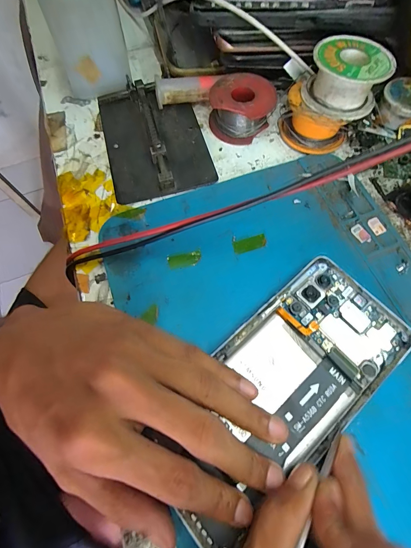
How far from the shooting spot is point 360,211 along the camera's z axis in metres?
0.213

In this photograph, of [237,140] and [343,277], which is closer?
[343,277]

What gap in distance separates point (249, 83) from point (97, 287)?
0.198 metres

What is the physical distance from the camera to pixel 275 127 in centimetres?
24.4

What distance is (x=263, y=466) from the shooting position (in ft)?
0.459

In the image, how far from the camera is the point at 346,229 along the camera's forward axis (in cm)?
20.8

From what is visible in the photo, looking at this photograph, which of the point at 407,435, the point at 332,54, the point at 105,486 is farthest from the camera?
the point at 332,54

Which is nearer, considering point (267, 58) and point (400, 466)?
point (400, 466)

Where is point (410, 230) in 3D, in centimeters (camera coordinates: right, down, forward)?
(14.5, -3.1, 20.9)

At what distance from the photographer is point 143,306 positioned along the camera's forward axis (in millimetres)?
185

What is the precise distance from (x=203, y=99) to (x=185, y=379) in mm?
228

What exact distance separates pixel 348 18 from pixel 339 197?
0.451 feet

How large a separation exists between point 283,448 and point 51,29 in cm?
33.0

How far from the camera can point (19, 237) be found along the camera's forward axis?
147.9 cm

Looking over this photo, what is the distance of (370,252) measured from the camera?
20.1cm

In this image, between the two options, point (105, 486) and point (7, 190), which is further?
point (7, 190)

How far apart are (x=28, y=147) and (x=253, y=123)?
156.2 centimetres

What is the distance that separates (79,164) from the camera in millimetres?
232

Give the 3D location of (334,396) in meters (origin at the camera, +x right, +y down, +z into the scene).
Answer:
(0.069, 0.065, 0.160)

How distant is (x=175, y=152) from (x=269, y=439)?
204 mm

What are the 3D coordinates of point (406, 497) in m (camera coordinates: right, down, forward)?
(0.100, 0.111, 0.152)

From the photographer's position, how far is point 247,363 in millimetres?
166

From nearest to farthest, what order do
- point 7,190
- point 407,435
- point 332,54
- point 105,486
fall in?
point 105,486
point 407,435
point 332,54
point 7,190
